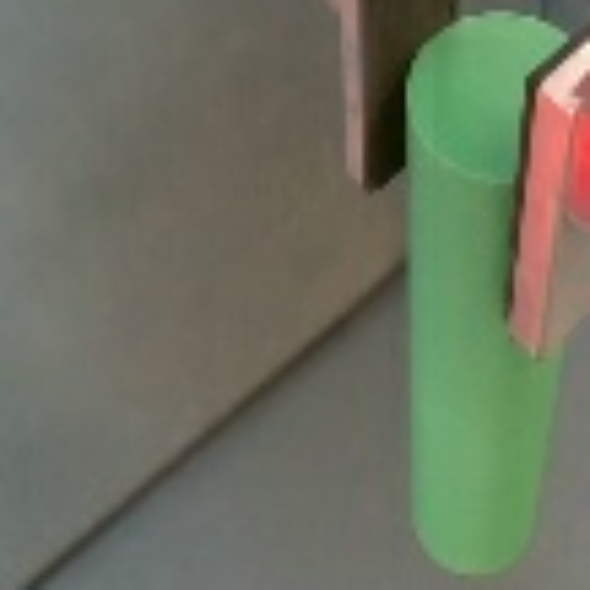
Prompt: So how far away from us is point (x=170, y=105) in this picture (centimeters)?
Response: 33.3 centimetres

Prompt: What is the true 3D distance from point (x=24, y=511) to point (x=289, y=230) (centimeters)?
Response: 12.8 centimetres

Prompt: How far from the camera would you say point (x=289, y=230) is (centimeters)?
Response: 35.2 centimetres

Prompt: Depth estimate for point (x=262, y=89), please. Give it in centimeters.
Response: 34.8 centimetres

